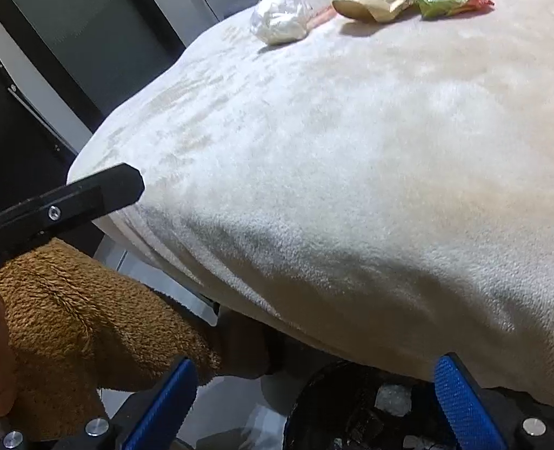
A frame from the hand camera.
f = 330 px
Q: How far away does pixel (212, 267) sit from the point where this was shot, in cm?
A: Pixel (212, 267) sits about 22.1 centimeters away.
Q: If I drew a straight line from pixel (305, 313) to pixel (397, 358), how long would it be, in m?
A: Just about 0.068 meters.
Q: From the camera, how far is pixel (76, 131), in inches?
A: Depth: 49.4 inches.
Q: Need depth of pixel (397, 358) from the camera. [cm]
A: 19.3 centimeters.
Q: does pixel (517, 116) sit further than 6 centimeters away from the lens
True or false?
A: true
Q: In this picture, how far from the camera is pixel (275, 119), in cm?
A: About 20.2 centimeters from the camera.
